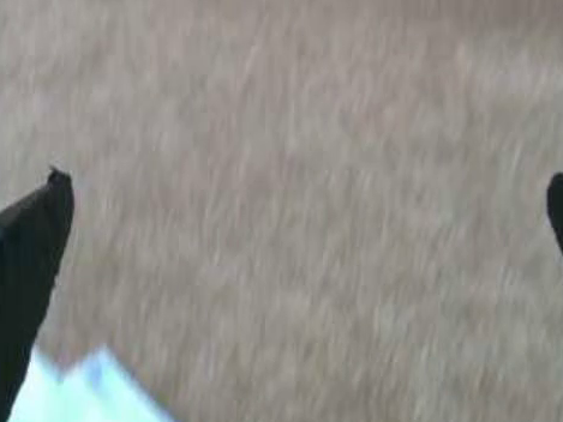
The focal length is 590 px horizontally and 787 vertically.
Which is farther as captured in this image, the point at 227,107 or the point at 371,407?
the point at 227,107

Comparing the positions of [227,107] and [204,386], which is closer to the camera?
[204,386]

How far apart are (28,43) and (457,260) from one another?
0.967 ft

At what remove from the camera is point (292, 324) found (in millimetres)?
246

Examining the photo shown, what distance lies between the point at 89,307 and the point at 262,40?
184 mm

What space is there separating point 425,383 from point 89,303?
0.14 meters

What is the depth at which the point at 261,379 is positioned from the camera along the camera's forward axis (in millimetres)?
230

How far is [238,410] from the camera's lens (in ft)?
0.73

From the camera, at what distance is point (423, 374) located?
0.23 metres

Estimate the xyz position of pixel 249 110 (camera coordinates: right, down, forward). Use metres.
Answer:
(-0.019, -0.042, 0.328)

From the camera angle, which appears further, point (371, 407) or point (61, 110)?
point (61, 110)

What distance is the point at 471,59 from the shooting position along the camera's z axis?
1.187 ft

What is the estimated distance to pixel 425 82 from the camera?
13.63 inches

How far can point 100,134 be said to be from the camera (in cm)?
31.7

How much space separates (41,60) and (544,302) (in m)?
0.31

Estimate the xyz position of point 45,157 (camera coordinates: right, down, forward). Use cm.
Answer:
(-12.7, -2.2, 30.8)

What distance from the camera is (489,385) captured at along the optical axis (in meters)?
0.23

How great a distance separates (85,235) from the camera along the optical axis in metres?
0.27

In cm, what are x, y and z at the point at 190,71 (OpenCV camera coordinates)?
(-5.6, -6.4, 35.3)

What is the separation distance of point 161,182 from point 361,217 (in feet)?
0.33

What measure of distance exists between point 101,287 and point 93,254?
0.054 ft
